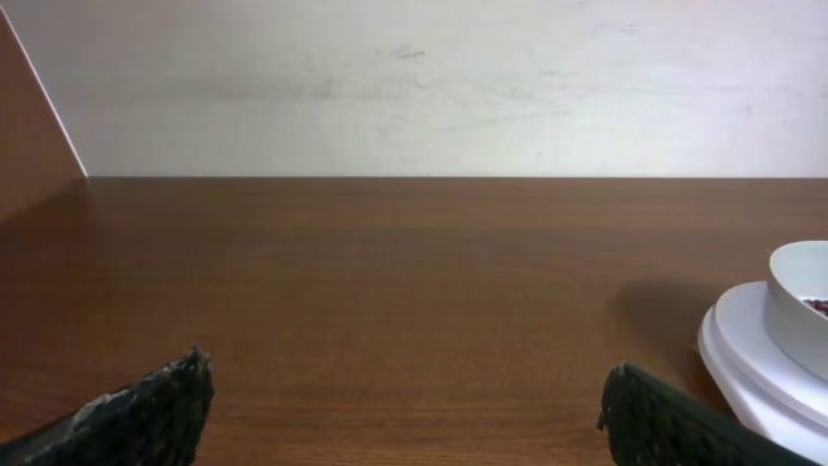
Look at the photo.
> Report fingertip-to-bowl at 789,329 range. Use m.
0.279
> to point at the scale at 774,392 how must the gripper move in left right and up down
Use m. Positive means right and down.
[0.217, 0.124]
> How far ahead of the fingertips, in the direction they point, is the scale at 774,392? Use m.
0.113
